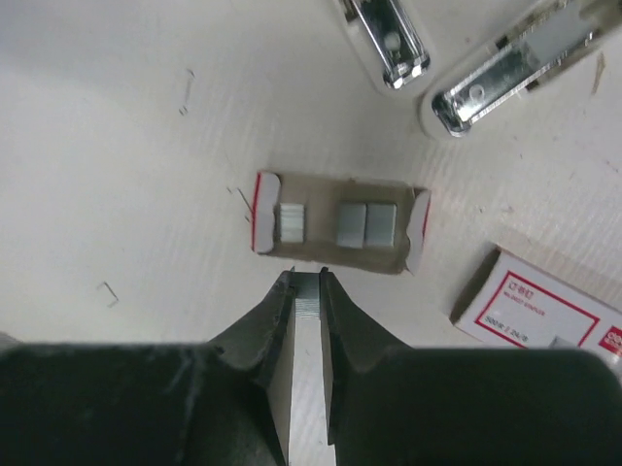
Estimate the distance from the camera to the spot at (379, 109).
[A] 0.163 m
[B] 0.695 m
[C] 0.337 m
[A] 0.163 m

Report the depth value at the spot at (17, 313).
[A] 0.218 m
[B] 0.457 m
[A] 0.218 m

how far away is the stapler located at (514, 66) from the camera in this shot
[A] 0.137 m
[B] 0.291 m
[A] 0.137 m

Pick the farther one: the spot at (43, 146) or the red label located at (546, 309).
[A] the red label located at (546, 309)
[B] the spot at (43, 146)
[B] the spot at (43, 146)

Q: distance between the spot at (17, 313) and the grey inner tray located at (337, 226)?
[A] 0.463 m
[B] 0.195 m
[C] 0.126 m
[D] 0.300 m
[B] 0.195 m

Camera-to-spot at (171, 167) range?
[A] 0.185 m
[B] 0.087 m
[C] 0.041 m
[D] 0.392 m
[A] 0.185 m

